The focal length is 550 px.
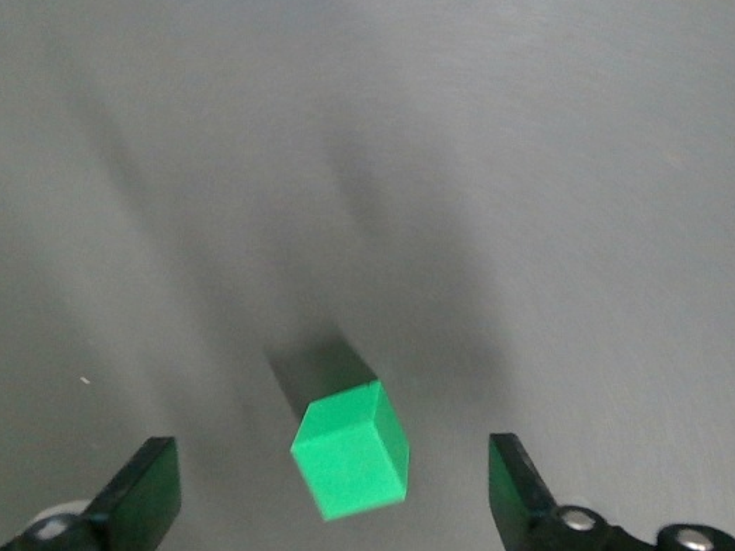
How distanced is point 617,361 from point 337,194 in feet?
0.440

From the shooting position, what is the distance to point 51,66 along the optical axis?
0.703 feet

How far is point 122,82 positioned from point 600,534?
219mm

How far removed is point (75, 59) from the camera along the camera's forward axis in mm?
213

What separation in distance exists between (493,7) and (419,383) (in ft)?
0.495

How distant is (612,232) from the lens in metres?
0.210

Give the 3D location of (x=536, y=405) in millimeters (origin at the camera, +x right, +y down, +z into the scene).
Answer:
(72, 56, 234)

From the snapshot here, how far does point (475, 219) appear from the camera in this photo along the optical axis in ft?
0.707

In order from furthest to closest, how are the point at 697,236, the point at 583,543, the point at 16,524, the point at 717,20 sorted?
the point at 16,524, the point at 697,236, the point at 717,20, the point at 583,543

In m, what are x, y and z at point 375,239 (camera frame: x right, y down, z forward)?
(0.004, -0.015, 0.222)

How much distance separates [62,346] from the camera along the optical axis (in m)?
0.249

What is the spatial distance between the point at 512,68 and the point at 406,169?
5.3 centimetres

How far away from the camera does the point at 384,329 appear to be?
232 mm

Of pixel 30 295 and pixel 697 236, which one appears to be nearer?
pixel 697 236

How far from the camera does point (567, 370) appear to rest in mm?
228

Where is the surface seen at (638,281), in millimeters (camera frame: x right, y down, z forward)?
(107, 2, 214)

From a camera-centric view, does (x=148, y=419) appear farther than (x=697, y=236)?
Yes

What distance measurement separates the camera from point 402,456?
22.4 centimetres

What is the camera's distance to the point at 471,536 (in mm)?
252

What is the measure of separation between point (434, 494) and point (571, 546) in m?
0.158

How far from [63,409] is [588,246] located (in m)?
0.246

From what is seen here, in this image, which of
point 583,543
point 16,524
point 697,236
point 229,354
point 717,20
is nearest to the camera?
point 583,543

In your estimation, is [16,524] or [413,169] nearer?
[413,169]
